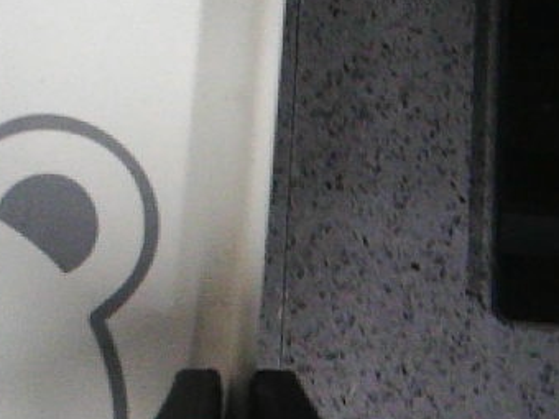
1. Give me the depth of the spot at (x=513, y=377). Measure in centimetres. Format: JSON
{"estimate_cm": 23.3}
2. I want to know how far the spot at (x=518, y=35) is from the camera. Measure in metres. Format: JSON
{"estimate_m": 0.243}
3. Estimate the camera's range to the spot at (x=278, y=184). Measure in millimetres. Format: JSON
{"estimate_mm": 237}
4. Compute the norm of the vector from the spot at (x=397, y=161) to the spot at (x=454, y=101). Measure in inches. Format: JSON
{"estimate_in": 1.0}
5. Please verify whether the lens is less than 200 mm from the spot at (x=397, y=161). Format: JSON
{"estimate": false}
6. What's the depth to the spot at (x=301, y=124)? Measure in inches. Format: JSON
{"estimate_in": 9.5}
